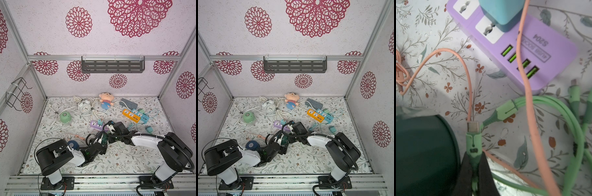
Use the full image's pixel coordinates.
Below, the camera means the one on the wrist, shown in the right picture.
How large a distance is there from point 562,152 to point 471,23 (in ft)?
0.519

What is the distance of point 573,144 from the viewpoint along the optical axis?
0.386ft

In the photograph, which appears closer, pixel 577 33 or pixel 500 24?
pixel 500 24

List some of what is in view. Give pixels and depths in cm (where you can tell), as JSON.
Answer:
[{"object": "light green cable", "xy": [472, 135]}, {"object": "purple power strip", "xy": [540, 50], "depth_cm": 10.5}, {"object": "teal adapter", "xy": [502, 12], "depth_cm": 9.1}, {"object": "orange cable", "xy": [469, 85]}]

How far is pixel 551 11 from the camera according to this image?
13.8cm

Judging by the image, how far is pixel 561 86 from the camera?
0.414ft

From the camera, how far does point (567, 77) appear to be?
12.6cm

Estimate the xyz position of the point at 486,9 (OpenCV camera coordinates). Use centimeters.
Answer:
(-0.8, -8.0, 10.5)

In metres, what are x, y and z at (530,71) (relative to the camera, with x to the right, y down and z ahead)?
(0.032, -0.022, 0.106)

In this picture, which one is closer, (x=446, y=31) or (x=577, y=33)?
(x=577, y=33)

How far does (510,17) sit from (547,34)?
3.5cm

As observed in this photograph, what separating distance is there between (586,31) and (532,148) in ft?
0.406

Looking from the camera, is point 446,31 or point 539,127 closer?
point 539,127

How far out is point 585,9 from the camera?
0.131 metres

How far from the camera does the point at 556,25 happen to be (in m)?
0.135

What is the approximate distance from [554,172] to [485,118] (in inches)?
3.23

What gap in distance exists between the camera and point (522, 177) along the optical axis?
0.400ft

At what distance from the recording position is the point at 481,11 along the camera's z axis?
12.4 cm
